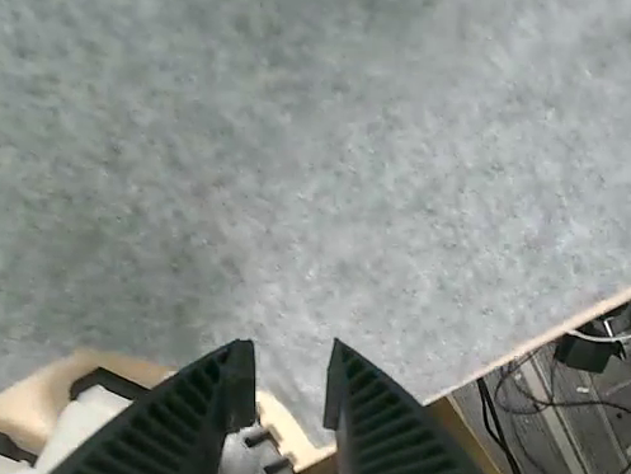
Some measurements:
> Depth to point (400, 473), please.
9.0 cm
> Please tell me the depth of point (48, 60) as seen from the camera.
20.1 cm
> Which is closer to the camera if you compare point (202, 451) and point (78, 385)?
Point (202, 451)
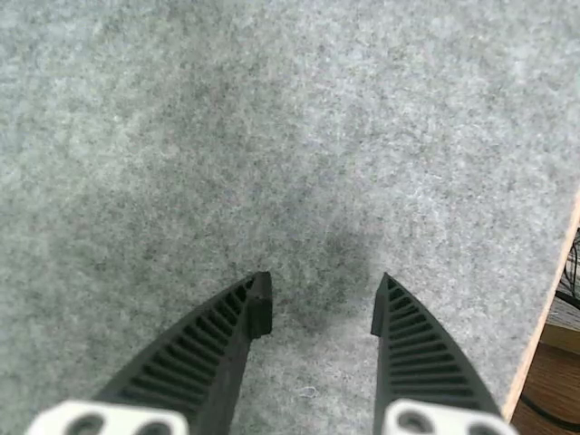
> Depth to point (514, 340), please.
13.9 cm
> Please tell me the depth of point (176, 313) as seen from the camera.
13.4 cm
